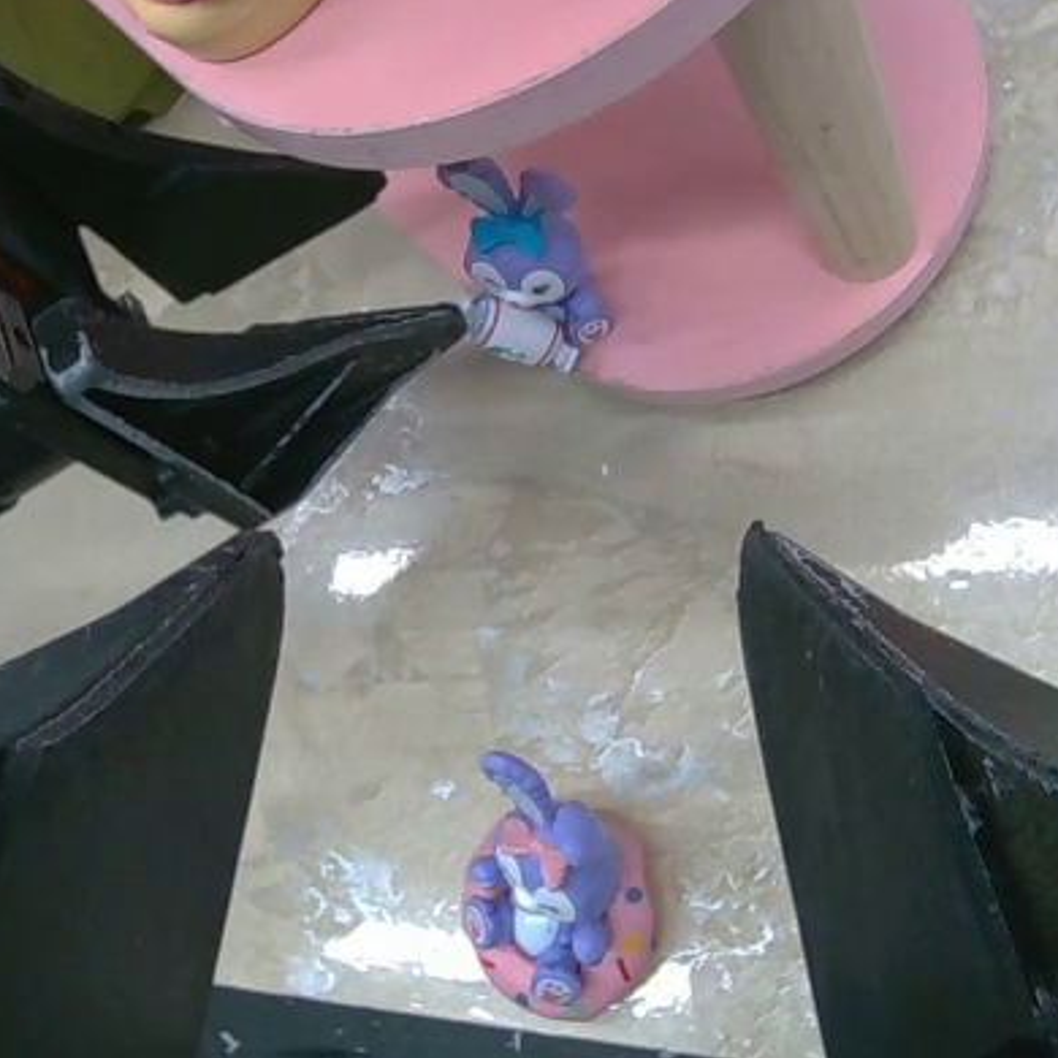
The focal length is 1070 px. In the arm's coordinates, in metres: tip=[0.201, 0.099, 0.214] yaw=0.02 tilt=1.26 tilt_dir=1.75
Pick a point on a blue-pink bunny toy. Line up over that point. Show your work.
Blue-pink bunny toy: pixel (527, 248)
Where the gripper would land: (814, 692)
Gap right in the picture ≈ -0.051 m
Gap up in the picture ≈ 0.119 m
Picture right, in the arm's axes = (cos(yaw), sin(yaw)) = (cos(0.02), sin(0.02)) = (1.000, 0.020)
Picture up, in the arm's axes = (-sin(yaw), cos(yaw)) = (-0.020, 1.000)
Move = gap right · picture right + gap up · picture up = -0.051 · (1.000, 0.020) + 0.119 · (-0.020, 1.000) = (-0.053, 0.118) m
New position = tip + move = (0.201, 0.099) + (-0.053, 0.118) = (0.148, 0.217) m
Distance to move = √((-0.053)² + 0.118²) = 0.129 m
Lined up before moving (within 0.02 m)? 0.129 ≥ 0.02, so no
